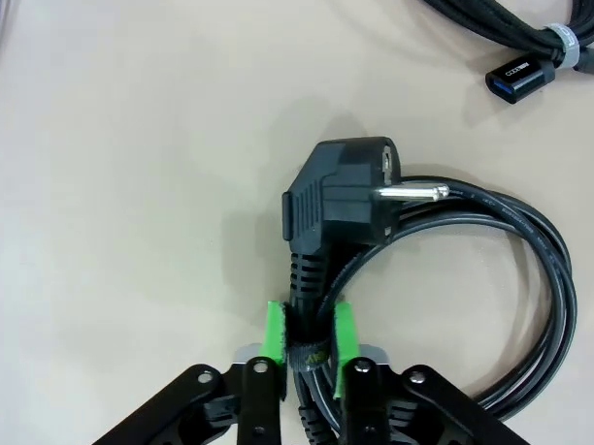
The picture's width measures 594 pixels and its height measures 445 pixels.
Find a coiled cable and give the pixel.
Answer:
(546,251)

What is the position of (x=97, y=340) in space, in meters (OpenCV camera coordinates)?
(-0.116, 0.068, 0.173)

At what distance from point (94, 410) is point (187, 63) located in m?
0.228

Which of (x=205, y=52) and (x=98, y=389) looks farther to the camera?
(x=98, y=389)

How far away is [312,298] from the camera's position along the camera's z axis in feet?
0.441

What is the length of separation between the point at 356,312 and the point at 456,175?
77 mm

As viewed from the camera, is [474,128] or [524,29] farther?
[474,128]

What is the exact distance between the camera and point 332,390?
141mm

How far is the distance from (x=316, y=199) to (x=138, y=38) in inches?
4.15

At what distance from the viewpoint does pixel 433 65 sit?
126 mm

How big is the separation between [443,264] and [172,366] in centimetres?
15.0

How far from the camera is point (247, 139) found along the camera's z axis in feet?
0.455

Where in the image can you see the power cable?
(561, 271)

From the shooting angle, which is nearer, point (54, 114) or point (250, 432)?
point (250, 432)

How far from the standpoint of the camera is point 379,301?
15.7cm

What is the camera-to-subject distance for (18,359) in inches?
7.31

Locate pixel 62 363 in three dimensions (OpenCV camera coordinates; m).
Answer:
(-0.155, 0.091, 0.181)

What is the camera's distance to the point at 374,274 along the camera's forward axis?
0.153 meters

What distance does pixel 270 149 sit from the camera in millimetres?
140
